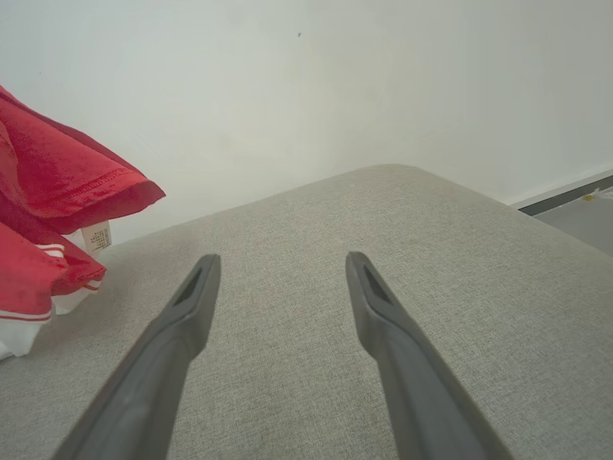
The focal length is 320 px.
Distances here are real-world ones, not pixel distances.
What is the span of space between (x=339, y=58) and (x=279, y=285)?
18.44 inches

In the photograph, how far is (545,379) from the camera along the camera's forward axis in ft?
0.55

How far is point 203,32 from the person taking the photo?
0.50m

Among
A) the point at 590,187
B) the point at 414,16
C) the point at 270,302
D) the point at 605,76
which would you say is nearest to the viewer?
the point at 270,302

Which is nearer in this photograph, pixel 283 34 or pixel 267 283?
pixel 267 283

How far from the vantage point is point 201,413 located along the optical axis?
179 millimetres

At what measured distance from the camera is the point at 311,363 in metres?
0.20

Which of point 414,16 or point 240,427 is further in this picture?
point 414,16

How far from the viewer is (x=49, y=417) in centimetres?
18.8

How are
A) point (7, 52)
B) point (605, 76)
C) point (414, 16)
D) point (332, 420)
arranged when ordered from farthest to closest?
point (605, 76)
point (414, 16)
point (7, 52)
point (332, 420)

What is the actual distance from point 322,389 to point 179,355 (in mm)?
134

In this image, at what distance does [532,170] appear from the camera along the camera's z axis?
0.76 m

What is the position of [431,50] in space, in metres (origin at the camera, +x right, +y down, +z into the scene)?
(0.229, -0.330, 0.601)

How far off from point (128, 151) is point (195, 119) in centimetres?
12.6

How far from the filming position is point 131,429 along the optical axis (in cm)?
5.2

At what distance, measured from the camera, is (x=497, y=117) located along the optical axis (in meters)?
0.69

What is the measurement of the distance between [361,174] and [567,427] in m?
0.40

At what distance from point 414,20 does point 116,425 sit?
0.70 metres

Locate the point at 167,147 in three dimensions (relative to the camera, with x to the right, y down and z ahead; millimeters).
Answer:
(-243, -145, 550)

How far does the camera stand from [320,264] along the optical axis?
0.935ft

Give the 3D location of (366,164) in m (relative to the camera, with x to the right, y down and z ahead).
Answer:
(0.123, -0.133, 0.656)

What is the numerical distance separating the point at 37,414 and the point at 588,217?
1.03m

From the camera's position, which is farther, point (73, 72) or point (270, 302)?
point (73, 72)
